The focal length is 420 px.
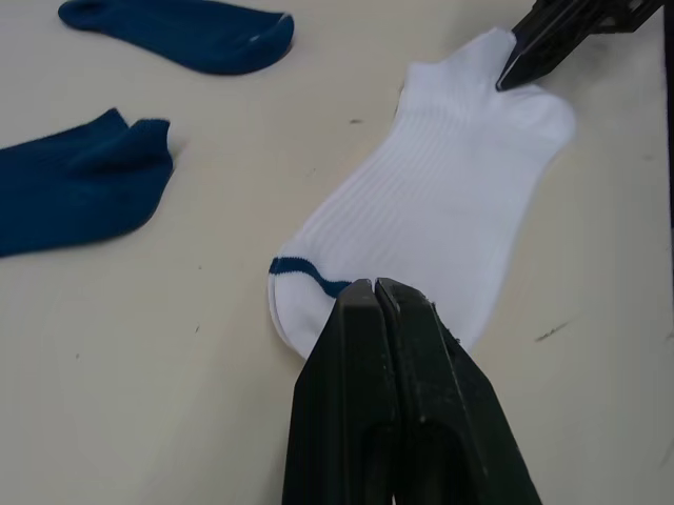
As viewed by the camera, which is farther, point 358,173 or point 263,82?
point 263,82

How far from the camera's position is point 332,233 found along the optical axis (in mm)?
169

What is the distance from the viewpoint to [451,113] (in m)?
0.232

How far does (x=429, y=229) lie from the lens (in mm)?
181

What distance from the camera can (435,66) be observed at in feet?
0.845

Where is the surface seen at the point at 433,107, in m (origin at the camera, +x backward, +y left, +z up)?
(-0.235, -0.055, 0.080)

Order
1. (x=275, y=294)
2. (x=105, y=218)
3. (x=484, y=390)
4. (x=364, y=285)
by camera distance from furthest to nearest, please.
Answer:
1. (x=105, y=218)
2. (x=275, y=294)
3. (x=364, y=285)
4. (x=484, y=390)

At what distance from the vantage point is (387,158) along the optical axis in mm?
211

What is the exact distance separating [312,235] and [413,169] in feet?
0.225

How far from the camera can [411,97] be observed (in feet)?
0.801

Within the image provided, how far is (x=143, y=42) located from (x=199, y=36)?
4.0 cm

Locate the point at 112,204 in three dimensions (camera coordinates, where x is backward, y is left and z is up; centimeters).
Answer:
(-19.5, 10.4, 2.2)

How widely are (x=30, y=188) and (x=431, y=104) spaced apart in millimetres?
212

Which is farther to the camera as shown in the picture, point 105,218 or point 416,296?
point 105,218

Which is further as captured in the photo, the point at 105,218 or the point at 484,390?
the point at 105,218

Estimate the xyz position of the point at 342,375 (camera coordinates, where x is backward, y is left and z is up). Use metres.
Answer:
(-0.061, -0.001, -0.018)

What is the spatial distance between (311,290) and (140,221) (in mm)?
97

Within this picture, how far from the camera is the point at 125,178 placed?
0.677 ft

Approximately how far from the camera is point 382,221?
17.9cm

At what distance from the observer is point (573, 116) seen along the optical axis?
23.9 cm

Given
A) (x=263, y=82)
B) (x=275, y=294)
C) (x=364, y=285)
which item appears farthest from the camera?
(x=263, y=82)

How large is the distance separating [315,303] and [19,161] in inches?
7.23
